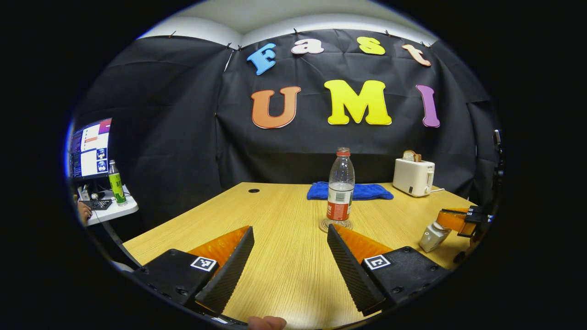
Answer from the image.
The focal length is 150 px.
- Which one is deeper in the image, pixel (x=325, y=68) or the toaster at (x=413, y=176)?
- pixel (x=325, y=68)
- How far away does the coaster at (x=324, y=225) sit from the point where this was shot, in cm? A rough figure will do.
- 34 centimeters
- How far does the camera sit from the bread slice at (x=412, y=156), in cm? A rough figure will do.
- 49 centimeters
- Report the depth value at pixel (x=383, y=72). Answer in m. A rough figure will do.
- 0.56 meters
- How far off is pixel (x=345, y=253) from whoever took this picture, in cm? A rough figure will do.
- 9 centimeters
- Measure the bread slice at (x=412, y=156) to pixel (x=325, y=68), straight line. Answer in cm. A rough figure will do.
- 72 centimeters
